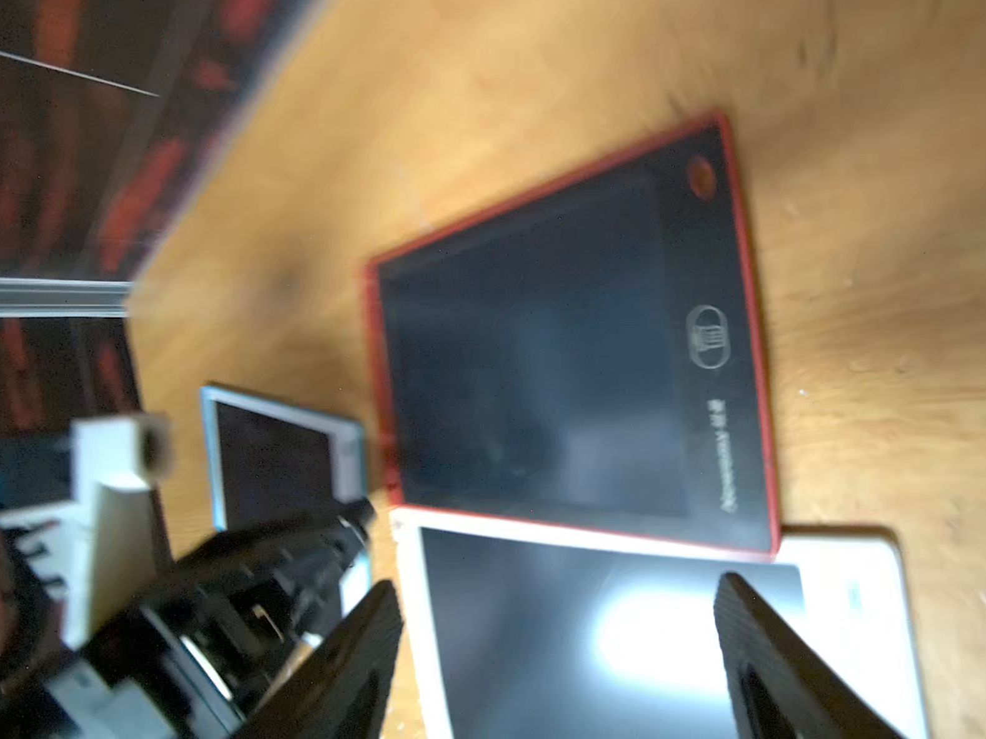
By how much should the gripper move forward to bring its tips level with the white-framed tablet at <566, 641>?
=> 2.4 inches
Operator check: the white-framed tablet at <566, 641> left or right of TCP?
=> Right
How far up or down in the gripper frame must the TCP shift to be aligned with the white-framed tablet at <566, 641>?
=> Down by 4.3 inches
